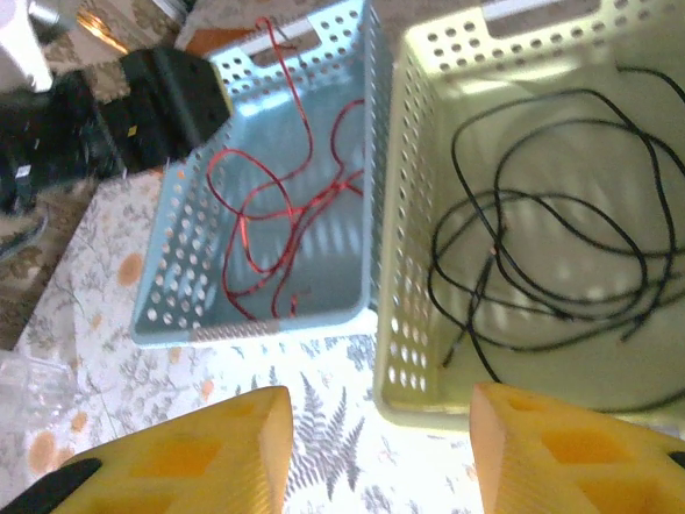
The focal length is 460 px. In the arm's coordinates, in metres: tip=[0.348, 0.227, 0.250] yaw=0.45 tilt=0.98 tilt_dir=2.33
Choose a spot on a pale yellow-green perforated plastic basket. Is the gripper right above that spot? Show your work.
Pale yellow-green perforated plastic basket: at (401, 188)
Where the gripper would land: (536, 444)
Offset right in the picture: about -0.052 m
Offset up in the picture: about 0.159 m
Picture right, in the arm's axes = (cos(yaw), sin(yaw)) = (cos(0.45), sin(0.45)) = (0.900, 0.435)
Picture up, in the arm's axes = (-sin(yaw), cos(yaw)) = (-0.435, 0.900)
Move = offset right * picture right + offset up * picture up = -0.052 * (0.900, 0.435) + 0.159 * (-0.435, 0.900) = (-0.116, 0.120) m
Goal = tip + move = (0.348, 0.227) + (-0.116, 0.120) = (0.232, 0.347) m
Length of the move = sqrt((-0.116)^2 + 0.120^2) = 0.167 m
Lined up (within 0.02 m)? 0.167 >= 0.02, so no
